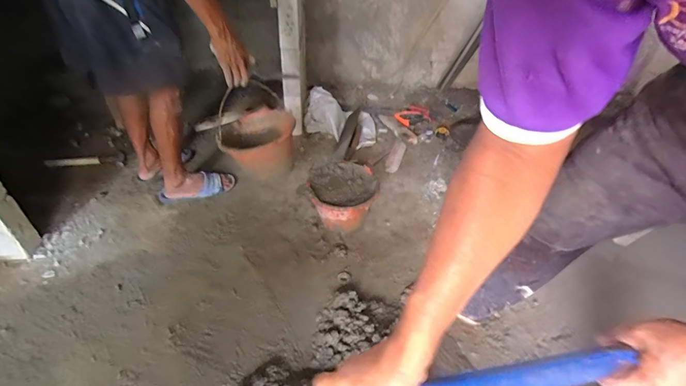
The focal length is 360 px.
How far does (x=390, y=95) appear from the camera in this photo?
180.9 cm

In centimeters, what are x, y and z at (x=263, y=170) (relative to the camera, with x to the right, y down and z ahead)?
(-24.2, -7.0, 107.8)

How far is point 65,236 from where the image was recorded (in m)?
1.070

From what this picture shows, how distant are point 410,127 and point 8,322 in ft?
4.714

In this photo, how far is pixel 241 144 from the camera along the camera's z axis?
111.3 centimetres

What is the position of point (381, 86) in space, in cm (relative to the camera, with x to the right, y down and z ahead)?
(20.0, -55.1, 184.9)

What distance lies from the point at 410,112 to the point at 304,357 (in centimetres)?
115.9

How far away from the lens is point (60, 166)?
1.239 m

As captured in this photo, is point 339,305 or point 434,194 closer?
point 339,305

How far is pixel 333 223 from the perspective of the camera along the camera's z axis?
1.201 meters

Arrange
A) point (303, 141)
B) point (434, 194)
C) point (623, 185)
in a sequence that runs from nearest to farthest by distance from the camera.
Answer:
point (623, 185), point (434, 194), point (303, 141)

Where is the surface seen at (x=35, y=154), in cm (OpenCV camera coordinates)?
(-103.5, -13.0, 119.9)

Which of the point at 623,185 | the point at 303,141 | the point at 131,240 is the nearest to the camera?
the point at 623,185

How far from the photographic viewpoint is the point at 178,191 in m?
1.214

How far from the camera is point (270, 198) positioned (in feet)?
4.042

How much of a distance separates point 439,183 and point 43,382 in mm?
1263

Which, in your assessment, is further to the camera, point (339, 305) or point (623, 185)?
point (339, 305)

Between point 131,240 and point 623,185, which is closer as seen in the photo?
point 623,185

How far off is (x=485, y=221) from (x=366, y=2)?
1501 mm

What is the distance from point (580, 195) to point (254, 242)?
88.6cm

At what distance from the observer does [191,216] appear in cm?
121.5

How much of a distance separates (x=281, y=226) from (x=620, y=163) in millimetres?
929

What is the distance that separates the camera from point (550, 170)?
0.343 m
